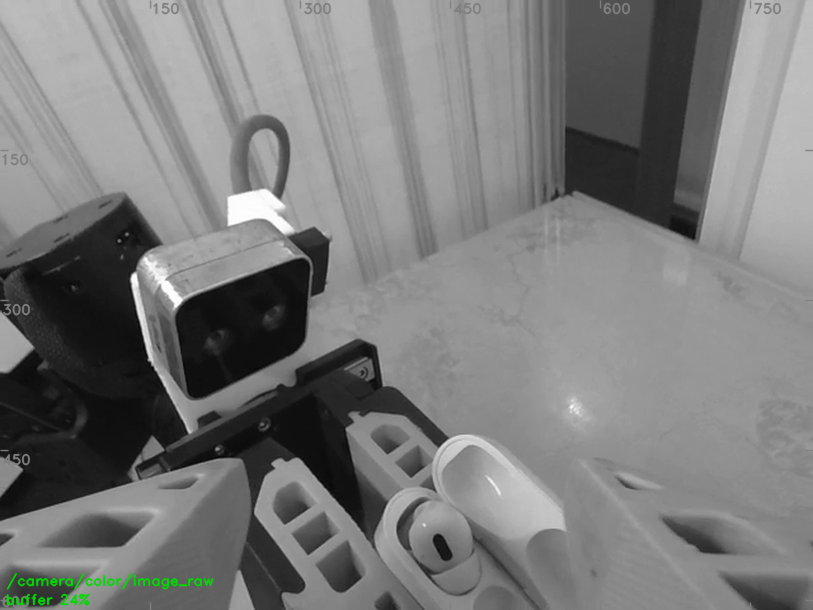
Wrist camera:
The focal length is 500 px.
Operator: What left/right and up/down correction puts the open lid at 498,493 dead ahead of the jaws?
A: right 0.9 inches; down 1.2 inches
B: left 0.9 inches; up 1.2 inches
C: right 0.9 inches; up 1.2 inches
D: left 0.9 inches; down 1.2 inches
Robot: A: right 0.9 inches; down 1.2 inches
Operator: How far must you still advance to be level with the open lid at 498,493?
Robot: 1.0 inches.
